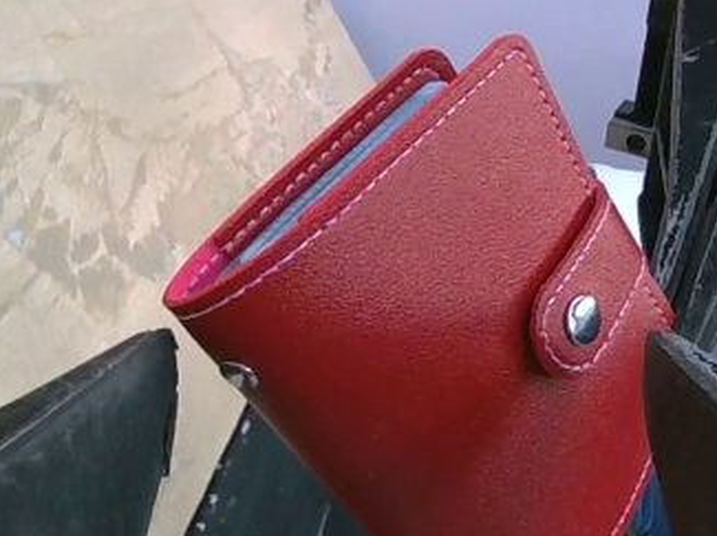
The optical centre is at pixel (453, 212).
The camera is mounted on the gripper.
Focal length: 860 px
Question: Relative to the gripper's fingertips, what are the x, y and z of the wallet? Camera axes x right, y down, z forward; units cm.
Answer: [0.4, -0.9, -0.1]

